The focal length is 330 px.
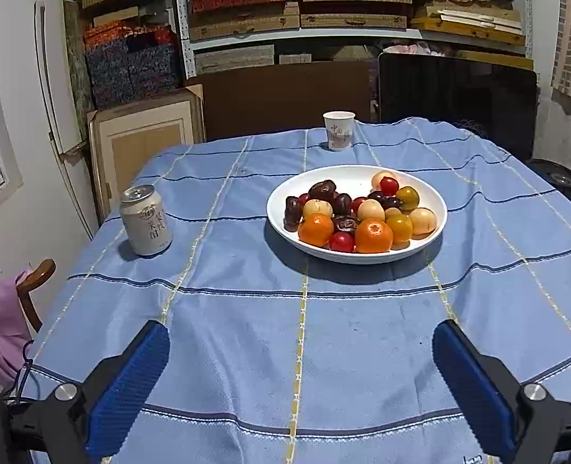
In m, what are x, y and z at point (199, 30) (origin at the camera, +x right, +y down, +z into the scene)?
(-0.425, -0.970, 1.309)

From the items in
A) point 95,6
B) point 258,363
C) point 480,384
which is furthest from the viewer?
point 95,6

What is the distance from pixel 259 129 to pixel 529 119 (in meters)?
1.549

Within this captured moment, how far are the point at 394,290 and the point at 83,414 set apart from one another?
336 millimetres

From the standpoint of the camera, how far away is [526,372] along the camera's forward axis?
21.8 cm

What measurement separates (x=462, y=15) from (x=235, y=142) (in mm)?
1387

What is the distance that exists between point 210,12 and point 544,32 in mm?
1826

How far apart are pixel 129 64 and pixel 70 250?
1.023m

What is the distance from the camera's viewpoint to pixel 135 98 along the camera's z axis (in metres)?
1.519

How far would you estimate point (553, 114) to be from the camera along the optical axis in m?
1.271

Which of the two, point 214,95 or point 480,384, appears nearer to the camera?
point 480,384

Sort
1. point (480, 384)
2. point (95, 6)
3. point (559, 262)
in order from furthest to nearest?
point (95, 6), point (559, 262), point (480, 384)

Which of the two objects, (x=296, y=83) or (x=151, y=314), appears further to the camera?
(x=296, y=83)

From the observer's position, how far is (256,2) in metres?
1.179

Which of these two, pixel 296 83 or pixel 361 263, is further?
pixel 296 83

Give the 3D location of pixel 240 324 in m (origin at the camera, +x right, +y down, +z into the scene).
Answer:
(-0.047, 0.096, 0.326)

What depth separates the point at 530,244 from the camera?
1.232 ft

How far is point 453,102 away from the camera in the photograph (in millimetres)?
1379

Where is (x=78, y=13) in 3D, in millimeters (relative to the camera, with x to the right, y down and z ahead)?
(-1159, -1201, 1209)

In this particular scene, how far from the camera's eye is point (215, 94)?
1.460 meters

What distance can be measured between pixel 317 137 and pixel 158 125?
99.0 centimetres

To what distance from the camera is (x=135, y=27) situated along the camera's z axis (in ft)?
4.900

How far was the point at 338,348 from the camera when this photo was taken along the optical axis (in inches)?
11.44
